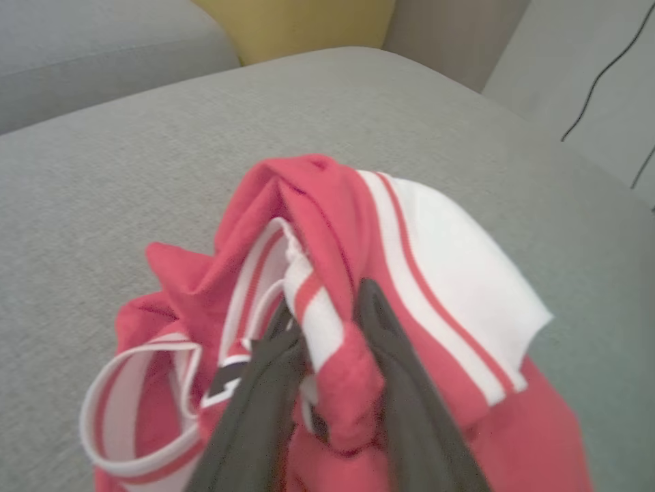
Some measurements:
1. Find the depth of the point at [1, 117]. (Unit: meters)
0.349 meters
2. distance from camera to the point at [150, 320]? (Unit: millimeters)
130 millimeters
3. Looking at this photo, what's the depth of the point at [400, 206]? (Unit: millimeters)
126 millimeters
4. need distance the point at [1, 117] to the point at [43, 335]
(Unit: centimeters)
35.2 centimeters
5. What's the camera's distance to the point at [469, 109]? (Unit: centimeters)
43.2 centimeters
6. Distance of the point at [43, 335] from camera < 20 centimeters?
yes
